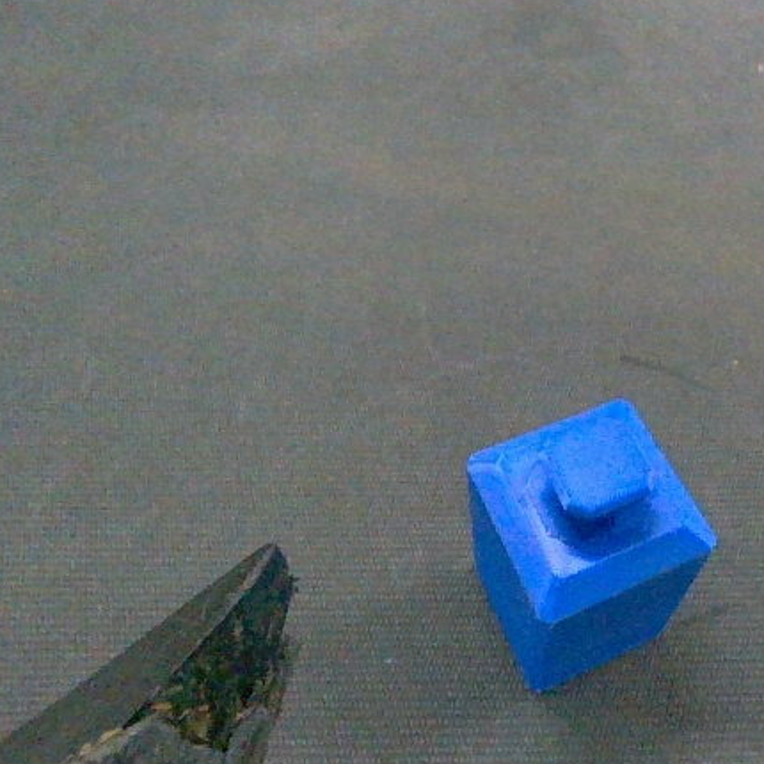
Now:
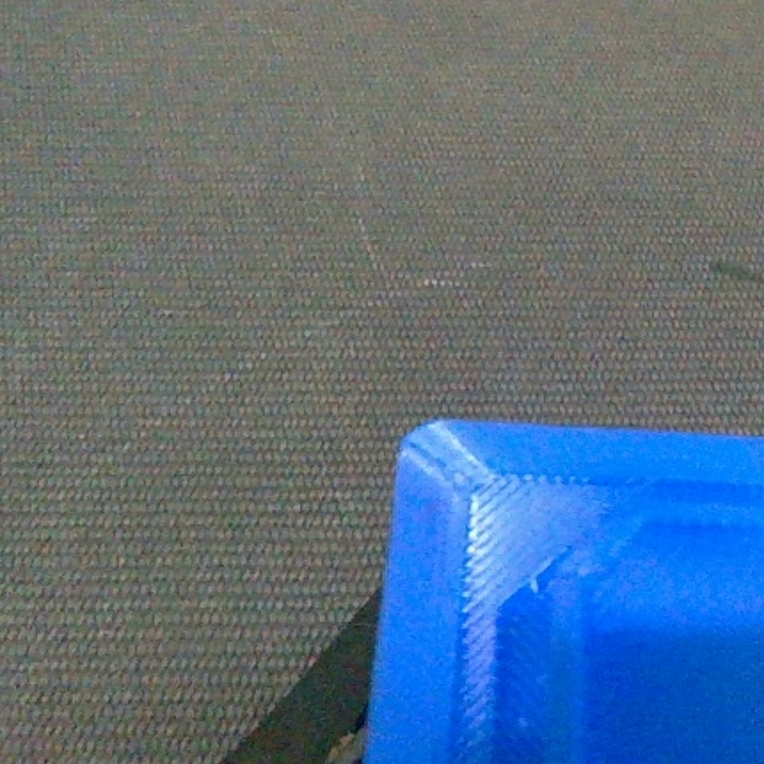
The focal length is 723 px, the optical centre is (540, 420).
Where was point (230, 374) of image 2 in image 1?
[362, 418]
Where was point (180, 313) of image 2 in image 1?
[333, 387]
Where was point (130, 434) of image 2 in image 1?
[312, 447]
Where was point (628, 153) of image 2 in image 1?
[577, 302]
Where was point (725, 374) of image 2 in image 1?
hidden
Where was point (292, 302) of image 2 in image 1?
[393, 382]
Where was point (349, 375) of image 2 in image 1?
[425, 419]
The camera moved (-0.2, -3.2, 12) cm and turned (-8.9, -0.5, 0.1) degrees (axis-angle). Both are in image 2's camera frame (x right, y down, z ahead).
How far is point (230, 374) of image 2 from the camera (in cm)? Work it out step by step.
In image 1: (362, 418)
Lens distortion: small
With the camera's turn undone = (362, 418) rotated by (8.9, 0.5, -0.1) degrees = (366, 305)
Parallax in x = 366 − 230 = 136 px
Pixels from centre = 366 − 540 = -174 px
Depth = (focal length × move right − pixels from centre × move ahead) / parallax = (723 × (-0.2) − (-174) × 12) / 136 = (-144.6 − (-2088)) / 136 = 1943.4 / 136 = 14.3 cm
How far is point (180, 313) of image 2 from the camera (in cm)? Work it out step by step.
In image 1: (333, 387)
Lens distortion: small
With the camera's turn undone = (333, 387) rotated by (8.9, 0.5, -0.1) degrees = (336, 273)
Parallax in x = 336 − 180 = 156 px
Pixels from centre = 336 − 540 = -204 px
Depth = (focal length × move right − pixels from centre × move ahead) / parallax = (723 × (-0.2) − (-204) × 12) / 156 = (-144.6 − (-2448)) / 156 = 2303.4 / 156 = 14.8 cm
